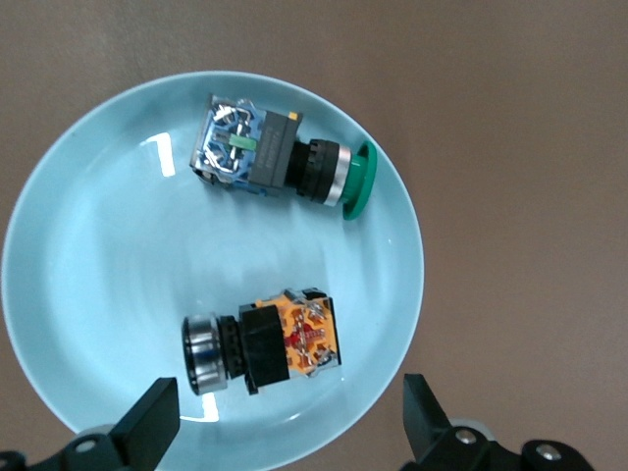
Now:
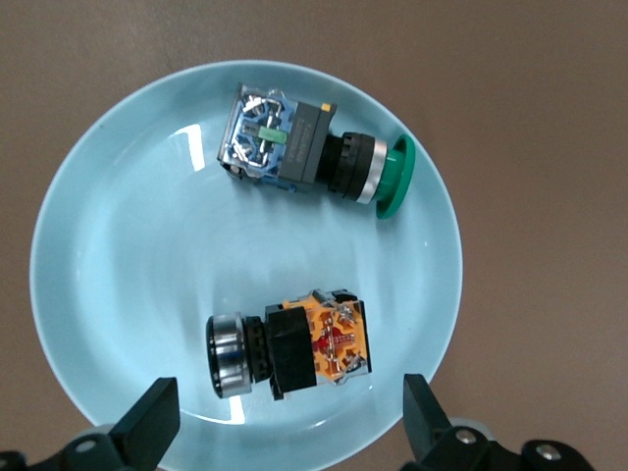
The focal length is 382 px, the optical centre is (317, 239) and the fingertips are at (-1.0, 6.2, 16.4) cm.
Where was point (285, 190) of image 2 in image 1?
[255, 195]
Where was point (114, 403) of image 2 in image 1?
[89, 406]
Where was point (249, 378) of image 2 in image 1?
[225, 374]
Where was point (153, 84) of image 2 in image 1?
[124, 94]
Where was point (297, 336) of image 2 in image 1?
[270, 332]
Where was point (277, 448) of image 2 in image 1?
[253, 443]
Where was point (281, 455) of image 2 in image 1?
[257, 449]
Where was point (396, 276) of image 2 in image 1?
[363, 273]
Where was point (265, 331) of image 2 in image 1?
[239, 329]
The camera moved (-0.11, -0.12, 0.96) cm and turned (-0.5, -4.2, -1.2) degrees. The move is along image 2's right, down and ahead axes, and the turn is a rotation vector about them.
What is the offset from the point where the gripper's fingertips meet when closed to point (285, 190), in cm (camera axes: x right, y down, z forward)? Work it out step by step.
In image 1: (255, 195)
Lens distortion: small
Without the rotation = (255, 195) rotated by (0.5, 4.2, 1.2) degrees = (284, 191)
Shift in x = 284 - 285 = -1 px, too small to triangulate
Depth ~ 18.1 cm
Right of the camera = (x - centre x) * depth / focal length = (285 - 317) * 18.1 / 382 = -1.5 cm
Down from the camera = (y - centre y) * depth / focal length = (190 - 239) * 18.1 / 382 = -2.3 cm
From the fingertips = (right, down, depth) - fingertips = (-1.5, -2.3, 18.1) - (-1.0, 6.2, 16.4) = (-0.5, -8.5, 1.7) cm
Would the fingertips close on that exact spot? no
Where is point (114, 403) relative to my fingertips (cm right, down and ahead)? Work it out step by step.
In image 1: (89, 406)
Lens distortion: small
Without the rotation = (89, 406) rotated by (0.5, 4.2, 1.2) degrees = (123, 391)
Shift in y = 391 - 403 = -12 px
Pixels from centre = 391 - 239 = 152 px
Depth = (focal length * move down - pixels from centre * move ahead) / shift = (382 * (-0.12) - 152 * 0.96) / (-12) = (-45.84 - 145.92) / (-12) = -191.76 / (-12) = 16.0 cm
Right of the camera ~ -8.6 cm
Down from the camera ~ 7.0 cm
From the fingertips = (right, down, depth) - fingertips = (-8.6, 7.0, 16.0) - (-1.0, 6.2, 16.4) = (-7.6, 0.8, -0.4) cm
Would the fingertips close on that exact spot? no
